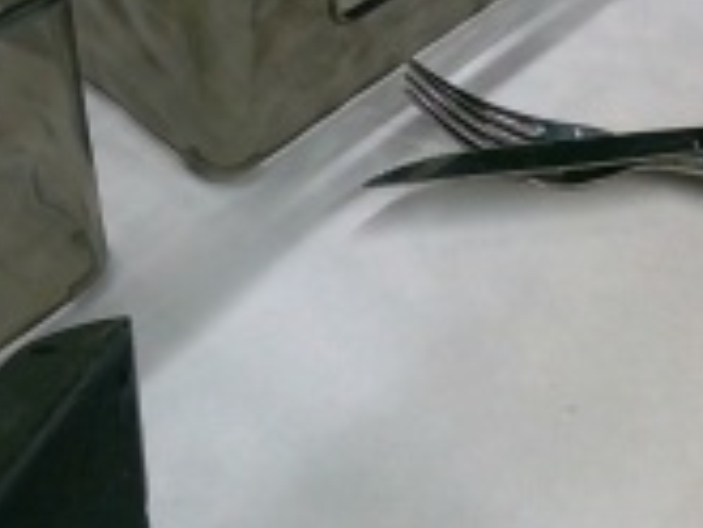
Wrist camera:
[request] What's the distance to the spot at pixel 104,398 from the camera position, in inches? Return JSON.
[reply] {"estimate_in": 3.4}
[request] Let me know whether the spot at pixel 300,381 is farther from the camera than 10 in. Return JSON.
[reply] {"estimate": false}
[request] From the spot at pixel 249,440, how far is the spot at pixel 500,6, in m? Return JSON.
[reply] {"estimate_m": 0.163}
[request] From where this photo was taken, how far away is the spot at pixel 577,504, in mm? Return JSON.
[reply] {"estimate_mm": 184}
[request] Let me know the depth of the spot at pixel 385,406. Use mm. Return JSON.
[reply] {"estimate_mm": 194}
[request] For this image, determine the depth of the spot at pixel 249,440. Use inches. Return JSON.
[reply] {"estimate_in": 7.3}
